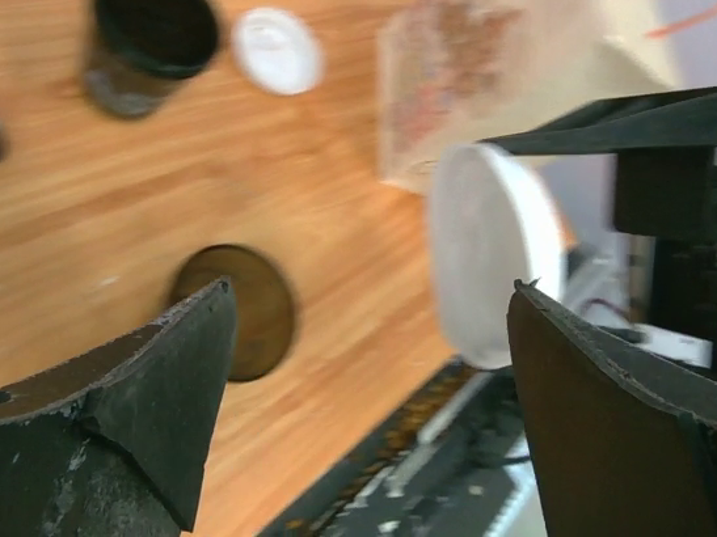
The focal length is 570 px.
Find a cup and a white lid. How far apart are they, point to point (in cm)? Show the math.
Cup: pixel (156, 26), depth ≈ 43.5 cm
White lid: pixel (496, 241), depth ≈ 19.5 cm
Gap across the image ≈ 26.5 cm
Depth gap = 43.5 − 19.5 = 24.0 cm
Distance = √(gap across the image² + depth gap²) = √(26.5² + 24.0²) = 35.8 cm
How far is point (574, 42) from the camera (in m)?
0.434
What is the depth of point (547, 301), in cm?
12.7
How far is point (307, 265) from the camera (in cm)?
51.1
